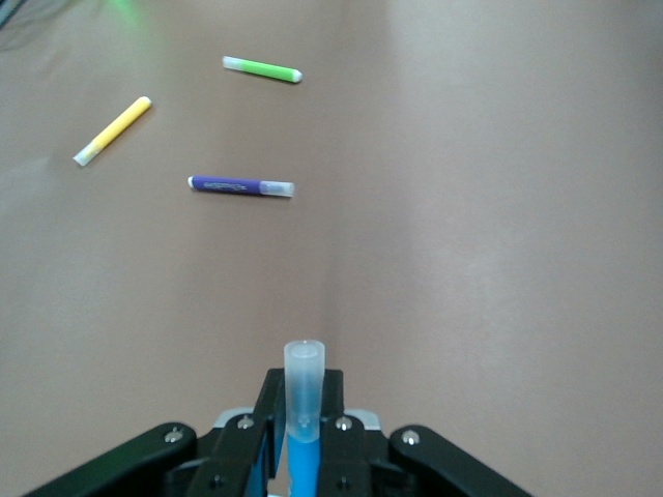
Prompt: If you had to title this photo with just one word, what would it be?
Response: Markers

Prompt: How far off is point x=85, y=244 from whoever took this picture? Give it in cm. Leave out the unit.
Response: 47.5

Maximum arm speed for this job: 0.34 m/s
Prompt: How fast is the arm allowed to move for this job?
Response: 0.34 m/s

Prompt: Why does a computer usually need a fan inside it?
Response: A fan moves air through the computer to carry away the heat its parts produce.

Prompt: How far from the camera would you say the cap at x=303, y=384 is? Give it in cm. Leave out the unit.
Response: 14.1

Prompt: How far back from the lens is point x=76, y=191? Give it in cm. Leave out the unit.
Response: 52.5

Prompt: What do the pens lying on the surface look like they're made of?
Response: Plastic

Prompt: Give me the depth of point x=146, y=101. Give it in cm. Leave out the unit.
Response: 57.3

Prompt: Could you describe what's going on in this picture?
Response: A black gripper at the bottom of the view is holding a bright blue marker with a translucent cap. Three more markers, in yellow, green and purple-blue, lie scattered on a plain brownish-grey surface.

